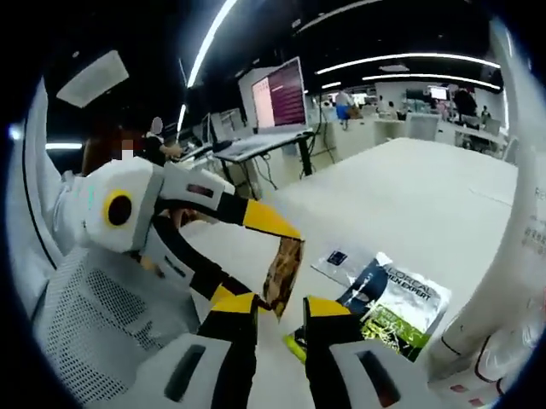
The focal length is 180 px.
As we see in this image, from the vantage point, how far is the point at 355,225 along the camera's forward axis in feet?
0.931

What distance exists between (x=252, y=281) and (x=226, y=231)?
165 millimetres

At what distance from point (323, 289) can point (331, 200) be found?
0.726 ft

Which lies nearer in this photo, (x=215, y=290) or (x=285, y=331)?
(x=215, y=290)

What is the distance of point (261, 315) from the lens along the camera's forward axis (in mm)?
182

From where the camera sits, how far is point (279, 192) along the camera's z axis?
484 millimetres

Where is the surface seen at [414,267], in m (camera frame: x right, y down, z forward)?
(0.164, 0.070, 0.177)

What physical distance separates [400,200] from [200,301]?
0.396 m

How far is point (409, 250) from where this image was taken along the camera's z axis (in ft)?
0.664

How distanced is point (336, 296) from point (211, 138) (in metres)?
1.343

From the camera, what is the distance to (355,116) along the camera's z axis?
2.403 m

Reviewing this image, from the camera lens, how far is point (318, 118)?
3046mm

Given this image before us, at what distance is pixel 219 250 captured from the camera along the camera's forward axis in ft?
1.031

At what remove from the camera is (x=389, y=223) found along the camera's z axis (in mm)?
262

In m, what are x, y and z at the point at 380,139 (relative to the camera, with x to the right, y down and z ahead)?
(1.349, -1.037, 2.127)

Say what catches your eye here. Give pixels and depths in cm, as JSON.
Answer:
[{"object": "dark label", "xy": [337, 258], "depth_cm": 23.2}]

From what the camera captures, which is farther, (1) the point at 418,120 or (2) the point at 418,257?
(1) the point at 418,120

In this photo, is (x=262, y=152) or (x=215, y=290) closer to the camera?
(x=215, y=290)
